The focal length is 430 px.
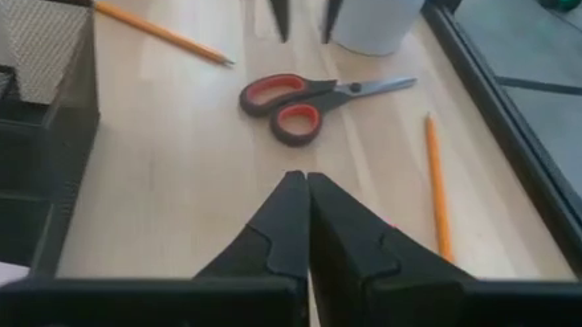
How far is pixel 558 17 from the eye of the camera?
9.392 ft

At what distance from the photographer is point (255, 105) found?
13.82 inches

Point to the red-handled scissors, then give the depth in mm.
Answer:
[312,101], 375 mm

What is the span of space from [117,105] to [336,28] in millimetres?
240

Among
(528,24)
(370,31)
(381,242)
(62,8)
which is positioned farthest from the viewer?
(528,24)

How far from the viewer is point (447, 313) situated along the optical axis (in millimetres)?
44

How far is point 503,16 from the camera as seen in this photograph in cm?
265.5

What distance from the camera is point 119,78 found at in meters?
0.338

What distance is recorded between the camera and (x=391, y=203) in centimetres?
33.9

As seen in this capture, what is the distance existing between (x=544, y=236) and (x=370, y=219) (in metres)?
0.337

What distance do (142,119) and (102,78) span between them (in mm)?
52

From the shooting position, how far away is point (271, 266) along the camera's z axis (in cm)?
6.4

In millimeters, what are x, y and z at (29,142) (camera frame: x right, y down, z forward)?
(-116, -9, 183)

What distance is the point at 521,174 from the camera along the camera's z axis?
0.395 meters

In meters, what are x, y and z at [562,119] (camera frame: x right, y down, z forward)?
(1.268, -0.209, 2.098)

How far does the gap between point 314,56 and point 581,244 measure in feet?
0.890

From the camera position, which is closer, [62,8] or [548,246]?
[62,8]

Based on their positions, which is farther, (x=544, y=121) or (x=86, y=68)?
(x=544, y=121)
